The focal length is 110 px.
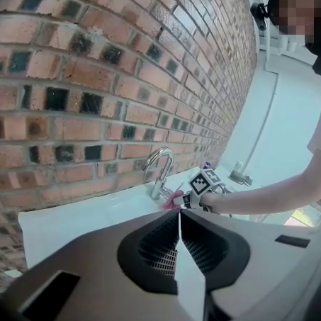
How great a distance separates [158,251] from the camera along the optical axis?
0.242 ft

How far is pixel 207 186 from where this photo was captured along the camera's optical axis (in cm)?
28.8

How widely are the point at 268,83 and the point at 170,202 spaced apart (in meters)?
1.950

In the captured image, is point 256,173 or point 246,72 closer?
point 246,72

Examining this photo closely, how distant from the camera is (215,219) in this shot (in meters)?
0.074

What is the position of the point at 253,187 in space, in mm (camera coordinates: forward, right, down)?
(971, 1104, 349)

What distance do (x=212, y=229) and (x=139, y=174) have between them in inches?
15.83

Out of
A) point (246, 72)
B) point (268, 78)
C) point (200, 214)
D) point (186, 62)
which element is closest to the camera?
point (200, 214)

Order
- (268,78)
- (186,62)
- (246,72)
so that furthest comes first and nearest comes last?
(268,78) > (246,72) > (186,62)

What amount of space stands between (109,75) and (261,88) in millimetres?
1860

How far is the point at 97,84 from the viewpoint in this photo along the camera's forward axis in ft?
0.648

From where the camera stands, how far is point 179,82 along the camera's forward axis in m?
0.327

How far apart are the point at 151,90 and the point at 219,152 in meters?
1.237

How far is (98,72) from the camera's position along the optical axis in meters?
0.182

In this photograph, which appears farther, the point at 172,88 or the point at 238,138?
the point at 238,138

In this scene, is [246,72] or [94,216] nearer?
[94,216]

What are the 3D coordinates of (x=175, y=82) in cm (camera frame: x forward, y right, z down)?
(31.8, 4.3, -27.2)

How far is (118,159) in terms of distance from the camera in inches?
13.57

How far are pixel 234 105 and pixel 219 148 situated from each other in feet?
1.710

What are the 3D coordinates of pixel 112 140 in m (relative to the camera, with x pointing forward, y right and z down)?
(0.299, -0.139, -0.055)

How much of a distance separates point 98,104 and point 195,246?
1.015 ft

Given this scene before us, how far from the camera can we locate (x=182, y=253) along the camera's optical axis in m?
0.321

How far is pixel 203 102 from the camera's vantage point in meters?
0.482
